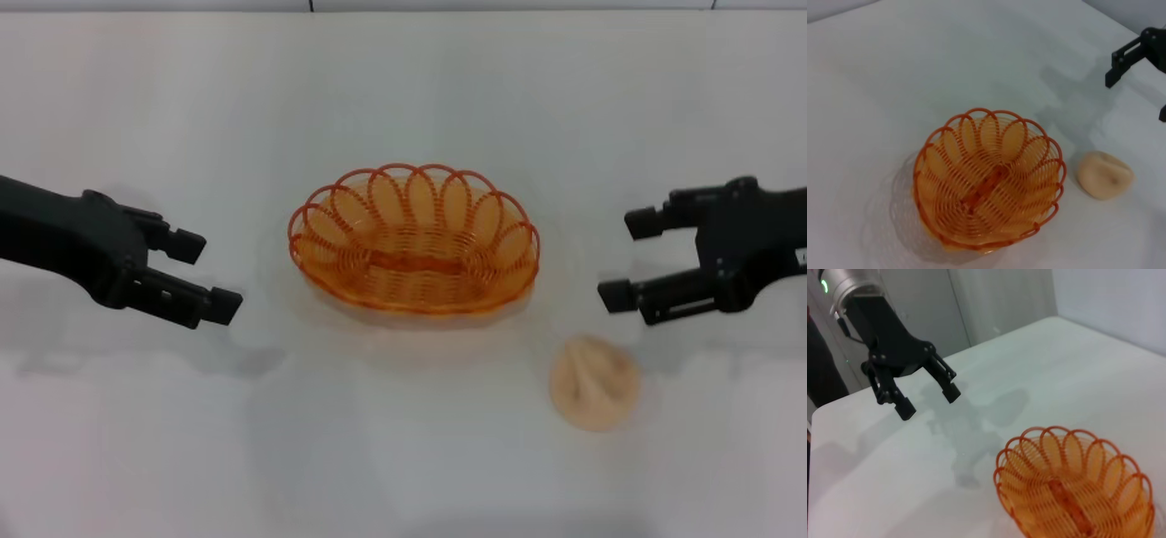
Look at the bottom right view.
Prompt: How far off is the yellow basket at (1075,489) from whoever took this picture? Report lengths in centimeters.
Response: I'd estimate 36.3 cm.

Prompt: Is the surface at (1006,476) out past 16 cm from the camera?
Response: yes

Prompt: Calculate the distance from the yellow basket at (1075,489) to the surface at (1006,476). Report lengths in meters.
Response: My estimate is 0.075 m.

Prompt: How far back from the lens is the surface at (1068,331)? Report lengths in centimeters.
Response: I'd say 79.1 cm.

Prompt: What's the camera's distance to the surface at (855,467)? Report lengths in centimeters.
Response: Maybe 52.3 cm.

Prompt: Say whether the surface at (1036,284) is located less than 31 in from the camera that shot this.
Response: no

